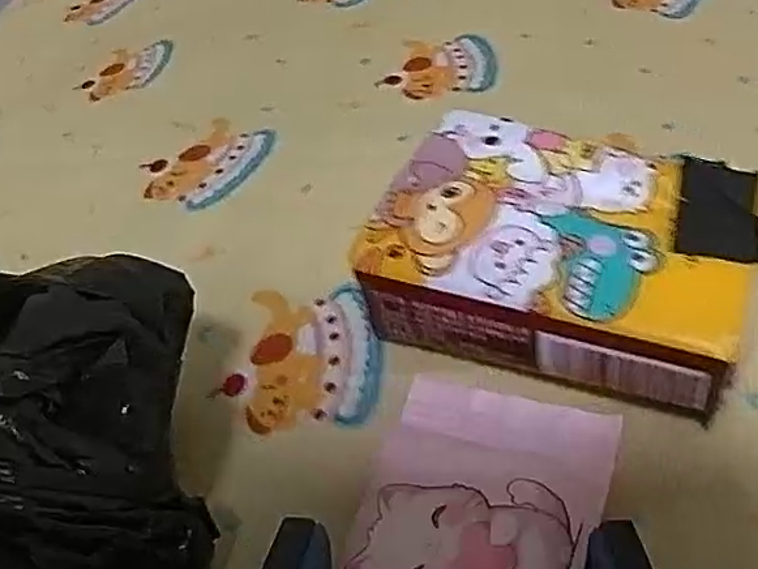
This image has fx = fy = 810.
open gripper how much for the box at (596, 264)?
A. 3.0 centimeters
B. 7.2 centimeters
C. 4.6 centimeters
B.
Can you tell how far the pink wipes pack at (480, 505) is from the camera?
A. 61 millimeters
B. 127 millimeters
B.
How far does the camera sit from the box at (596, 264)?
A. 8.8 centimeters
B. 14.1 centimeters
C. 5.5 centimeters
B.
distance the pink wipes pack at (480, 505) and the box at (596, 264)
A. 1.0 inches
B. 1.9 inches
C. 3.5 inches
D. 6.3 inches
B.
